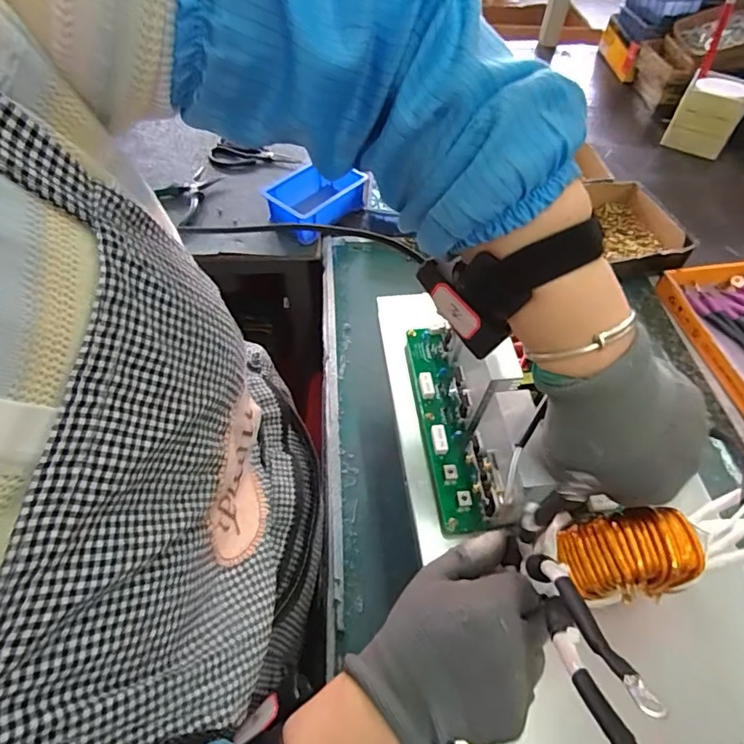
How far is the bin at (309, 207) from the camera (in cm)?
79.3
